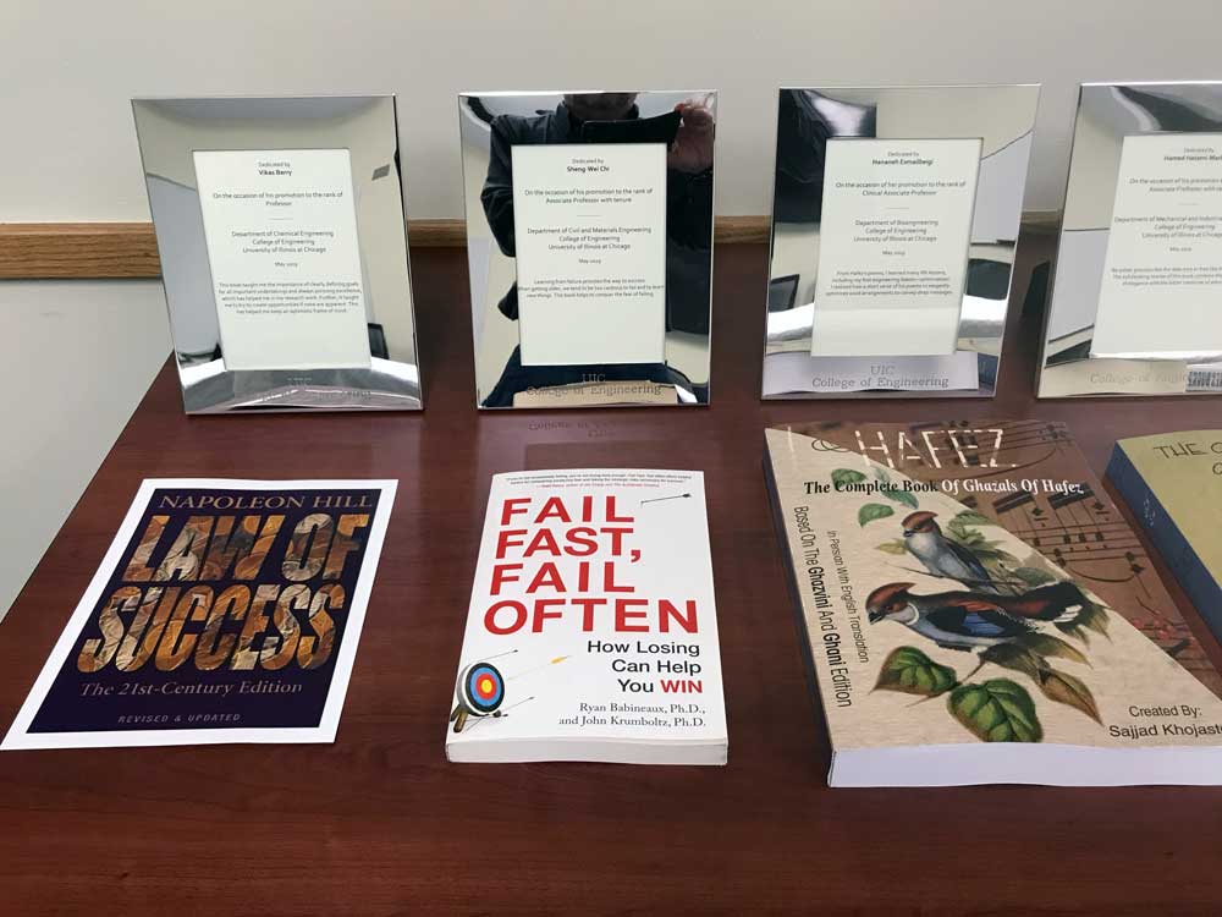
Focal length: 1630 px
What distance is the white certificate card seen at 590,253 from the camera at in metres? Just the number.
1.154
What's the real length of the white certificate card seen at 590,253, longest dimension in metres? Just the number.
0.156
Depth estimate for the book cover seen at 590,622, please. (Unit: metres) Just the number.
0.997
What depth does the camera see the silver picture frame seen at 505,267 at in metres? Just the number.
1.157
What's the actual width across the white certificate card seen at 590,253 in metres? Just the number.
0.104
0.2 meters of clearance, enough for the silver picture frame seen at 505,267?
yes
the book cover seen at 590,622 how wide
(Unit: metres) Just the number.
0.153
